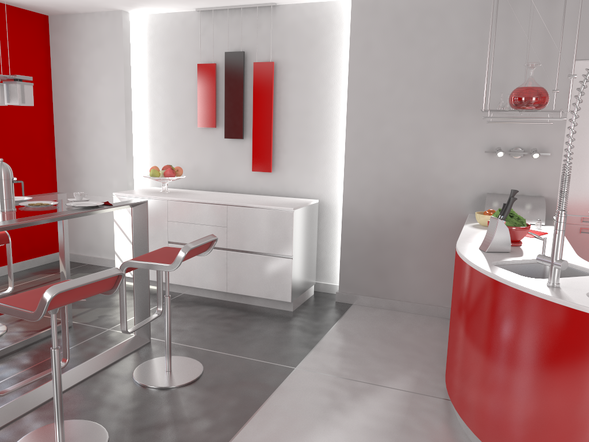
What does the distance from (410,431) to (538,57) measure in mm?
2773

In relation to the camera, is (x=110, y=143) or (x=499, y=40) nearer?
(x=499, y=40)

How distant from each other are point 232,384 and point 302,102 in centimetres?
264

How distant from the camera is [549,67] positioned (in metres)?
3.68

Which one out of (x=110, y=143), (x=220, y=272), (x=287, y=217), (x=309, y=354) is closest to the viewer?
(x=309, y=354)

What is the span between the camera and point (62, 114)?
5.42 metres

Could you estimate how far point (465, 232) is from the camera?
3.23 metres

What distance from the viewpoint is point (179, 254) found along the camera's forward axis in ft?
9.04

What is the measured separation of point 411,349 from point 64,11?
179 inches

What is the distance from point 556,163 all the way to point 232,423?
9.55 ft

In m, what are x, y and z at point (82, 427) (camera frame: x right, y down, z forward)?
(-1.04, 1.02, 2.51)

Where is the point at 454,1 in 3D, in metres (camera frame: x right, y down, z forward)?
(1.21, -1.65, 3.84)

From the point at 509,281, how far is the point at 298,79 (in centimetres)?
303

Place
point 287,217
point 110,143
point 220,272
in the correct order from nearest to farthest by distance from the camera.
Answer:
point 287,217
point 220,272
point 110,143

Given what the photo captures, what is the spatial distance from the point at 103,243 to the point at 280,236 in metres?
2.35

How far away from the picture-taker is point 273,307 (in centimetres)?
433

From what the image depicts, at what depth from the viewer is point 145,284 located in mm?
3495

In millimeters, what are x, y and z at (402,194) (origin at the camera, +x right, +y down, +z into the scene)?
(893, -220, 4201)

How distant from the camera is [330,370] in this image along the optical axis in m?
3.22

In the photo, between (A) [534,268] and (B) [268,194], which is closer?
(A) [534,268]

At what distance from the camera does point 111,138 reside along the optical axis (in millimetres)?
5227

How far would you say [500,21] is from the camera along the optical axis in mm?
3753

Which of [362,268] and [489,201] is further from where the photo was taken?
[362,268]
